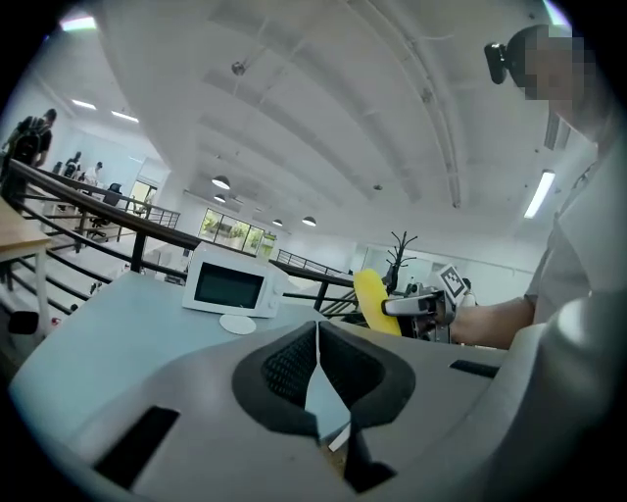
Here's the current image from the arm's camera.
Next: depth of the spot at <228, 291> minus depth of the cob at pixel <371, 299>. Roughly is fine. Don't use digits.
Thirty-five centimetres
